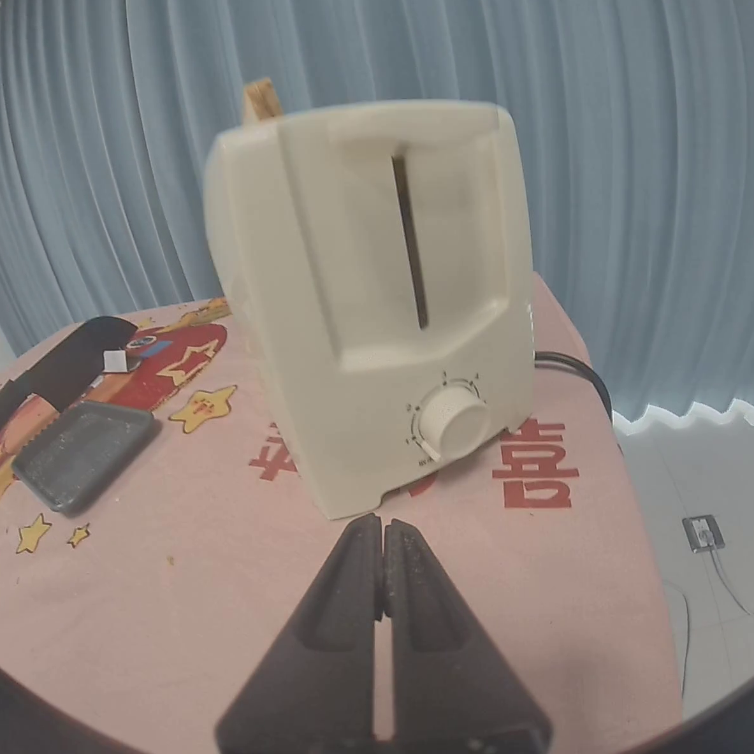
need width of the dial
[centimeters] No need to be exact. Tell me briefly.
Best guess: 3 cm.
